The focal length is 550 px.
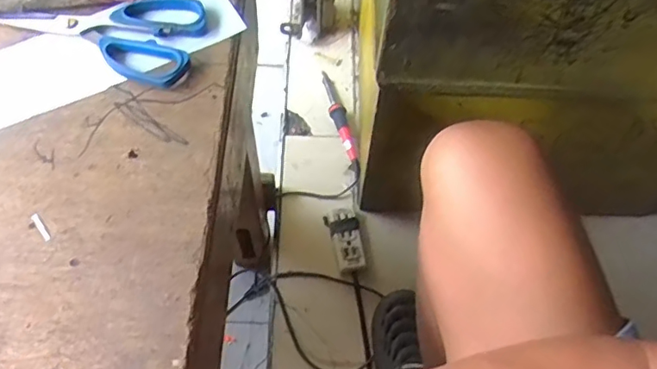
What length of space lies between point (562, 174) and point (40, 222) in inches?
28.47

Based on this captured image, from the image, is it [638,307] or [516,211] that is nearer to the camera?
[516,211]

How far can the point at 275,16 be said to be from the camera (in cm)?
124.2

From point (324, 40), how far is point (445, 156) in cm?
78.6

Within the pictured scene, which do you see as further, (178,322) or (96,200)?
(96,200)

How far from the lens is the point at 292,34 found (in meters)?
1.17

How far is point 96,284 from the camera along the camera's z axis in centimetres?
35.8

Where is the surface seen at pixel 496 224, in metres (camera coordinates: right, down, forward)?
(0.124, 0.030, 0.411)

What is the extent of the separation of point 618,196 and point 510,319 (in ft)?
1.91

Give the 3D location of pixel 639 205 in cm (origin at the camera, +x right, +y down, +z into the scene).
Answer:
(50.3, 3.4, 90.8)

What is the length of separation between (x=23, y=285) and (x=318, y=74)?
0.83m

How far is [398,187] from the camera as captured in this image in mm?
848

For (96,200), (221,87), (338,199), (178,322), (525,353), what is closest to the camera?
(525,353)

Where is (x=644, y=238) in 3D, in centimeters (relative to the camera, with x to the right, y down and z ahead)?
(54.1, 9.2, 96.2)

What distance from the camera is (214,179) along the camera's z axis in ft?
1.32

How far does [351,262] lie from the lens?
877 mm

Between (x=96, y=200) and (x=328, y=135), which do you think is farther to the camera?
(x=328, y=135)

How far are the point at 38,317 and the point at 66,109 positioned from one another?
0.536 ft

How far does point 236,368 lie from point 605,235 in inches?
27.17

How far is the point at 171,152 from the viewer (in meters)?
0.41

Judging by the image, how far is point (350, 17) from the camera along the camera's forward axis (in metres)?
1.20

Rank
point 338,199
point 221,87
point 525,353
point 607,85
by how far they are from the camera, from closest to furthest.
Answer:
point 525,353 → point 221,87 → point 607,85 → point 338,199

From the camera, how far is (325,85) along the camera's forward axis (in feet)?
3.60
